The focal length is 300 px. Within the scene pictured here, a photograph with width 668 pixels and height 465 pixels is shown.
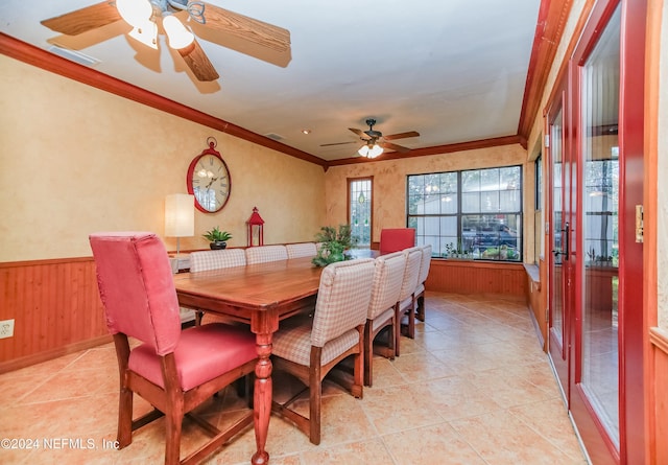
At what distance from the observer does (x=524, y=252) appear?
4754mm

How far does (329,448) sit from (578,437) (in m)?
1.36

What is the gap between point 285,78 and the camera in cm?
295

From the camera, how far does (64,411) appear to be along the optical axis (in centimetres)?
187

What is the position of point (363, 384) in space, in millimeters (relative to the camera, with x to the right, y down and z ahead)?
(221, 1125, 2195)

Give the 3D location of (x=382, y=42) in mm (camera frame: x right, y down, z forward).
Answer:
(390, -1525, 2371)

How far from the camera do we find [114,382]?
2.20 m

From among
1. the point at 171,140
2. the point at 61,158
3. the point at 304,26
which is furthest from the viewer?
the point at 171,140

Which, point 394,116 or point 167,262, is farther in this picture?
point 394,116

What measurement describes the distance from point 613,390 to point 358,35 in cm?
261

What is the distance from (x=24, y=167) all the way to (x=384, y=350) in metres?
3.45

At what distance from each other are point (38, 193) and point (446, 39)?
363cm

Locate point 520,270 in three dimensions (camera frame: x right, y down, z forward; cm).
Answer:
(297, 60, 471)

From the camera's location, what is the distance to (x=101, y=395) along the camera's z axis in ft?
6.68

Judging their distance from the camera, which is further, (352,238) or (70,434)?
(352,238)

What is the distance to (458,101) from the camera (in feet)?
11.4

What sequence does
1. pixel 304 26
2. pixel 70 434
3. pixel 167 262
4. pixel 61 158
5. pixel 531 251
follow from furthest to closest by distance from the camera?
pixel 531 251
pixel 61 158
pixel 304 26
pixel 70 434
pixel 167 262

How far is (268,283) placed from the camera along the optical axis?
1.88 meters

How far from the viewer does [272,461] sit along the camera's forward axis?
147 cm

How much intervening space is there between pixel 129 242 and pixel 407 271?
1991 millimetres

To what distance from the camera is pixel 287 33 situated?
174cm

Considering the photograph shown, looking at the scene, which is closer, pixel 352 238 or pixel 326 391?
pixel 326 391

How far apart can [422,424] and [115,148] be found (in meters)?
3.65
